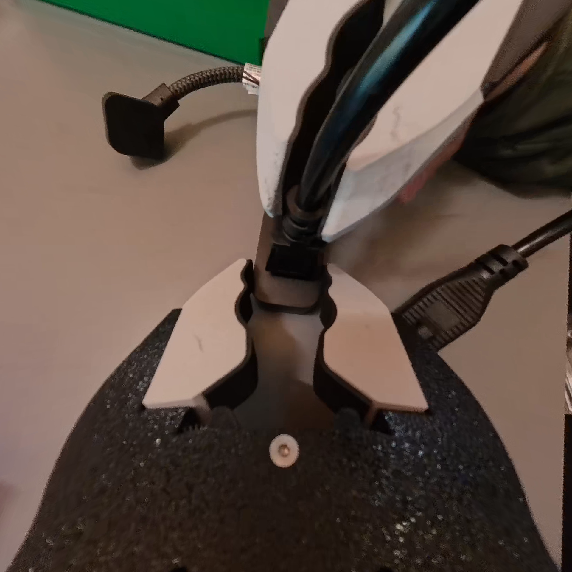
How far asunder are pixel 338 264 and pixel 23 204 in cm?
21.9

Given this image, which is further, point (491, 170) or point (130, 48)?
point (130, 48)

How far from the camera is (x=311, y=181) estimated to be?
2.71 inches

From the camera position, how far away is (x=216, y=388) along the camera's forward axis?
6.5 centimetres

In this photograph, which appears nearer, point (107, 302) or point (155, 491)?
point (155, 491)

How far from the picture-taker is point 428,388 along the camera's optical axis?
0.065 metres

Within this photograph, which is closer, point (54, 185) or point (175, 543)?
point (175, 543)

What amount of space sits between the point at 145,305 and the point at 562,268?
0.285m

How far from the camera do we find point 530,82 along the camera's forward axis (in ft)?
0.427

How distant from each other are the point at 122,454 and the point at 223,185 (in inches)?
6.64

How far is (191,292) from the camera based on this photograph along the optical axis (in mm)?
152

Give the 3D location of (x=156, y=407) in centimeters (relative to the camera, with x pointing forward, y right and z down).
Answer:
(6.1, -3.3, 3.1)

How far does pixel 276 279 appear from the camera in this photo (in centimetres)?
13.4

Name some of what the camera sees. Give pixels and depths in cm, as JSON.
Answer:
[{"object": "slim grey power strip", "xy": [286, 291], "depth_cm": 13.3}, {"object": "black rubber plug", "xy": [292, 260], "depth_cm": 11.6}]

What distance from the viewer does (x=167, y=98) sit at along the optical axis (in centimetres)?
16.4

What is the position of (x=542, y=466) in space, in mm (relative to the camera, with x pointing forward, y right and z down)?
(132, 141, 99)

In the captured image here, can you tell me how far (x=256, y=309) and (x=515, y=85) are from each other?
0.191 metres

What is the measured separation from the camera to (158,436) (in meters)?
0.055
